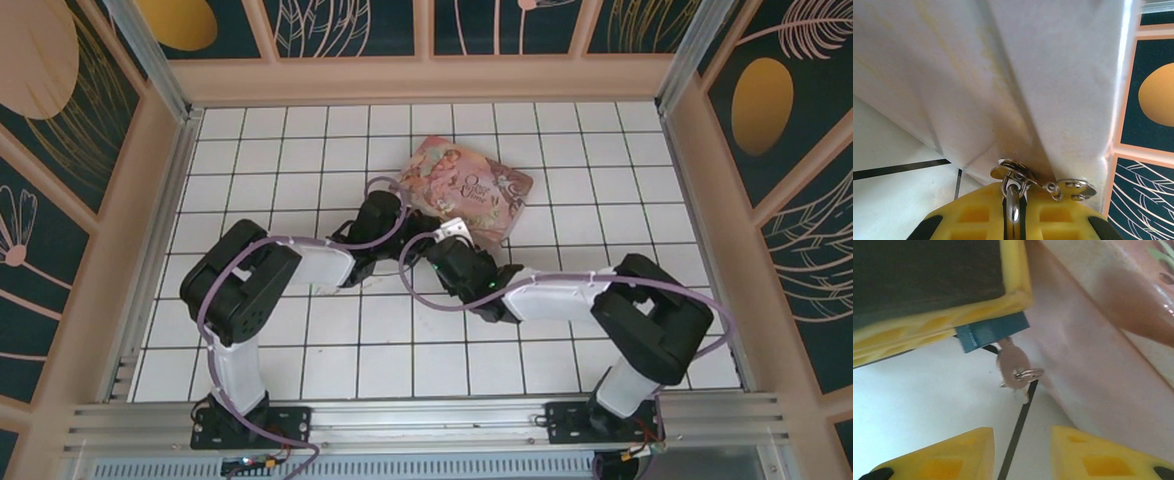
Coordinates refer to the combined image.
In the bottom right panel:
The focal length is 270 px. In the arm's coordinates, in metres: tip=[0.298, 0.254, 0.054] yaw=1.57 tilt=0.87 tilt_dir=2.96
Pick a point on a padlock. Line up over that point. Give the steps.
Padlock: pixel (992, 332)
Spot straight below the gripper: (1003, 444)
Gap right in the picture ≈ -0.013 m
Gap up in the picture ≈ 0.028 m
Picture right, in the arm's axes = (cos(yaw), sin(yaw)) = (cos(1.57), sin(1.57)) = (0.001, 1.000)
Picture up, in the arm's axes = (-sin(yaw), cos(yaw)) = (-1.000, 0.001)
Move = gap right × picture right + gap up × picture up = -0.013 × (0.001, 1.000) + 0.028 × (-1.000, 0.001) = (-0.028, -0.013) m
Target = tip + move = (0.298, 0.254) + (-0.028, -0.013) = (0.270, 0.241) m
Distance to move = √((-0.028)² + (-0.013)²) = 0.031 m
Lined up before moving (within 0.02 m)? 0.031 ≥ 0.02, so no
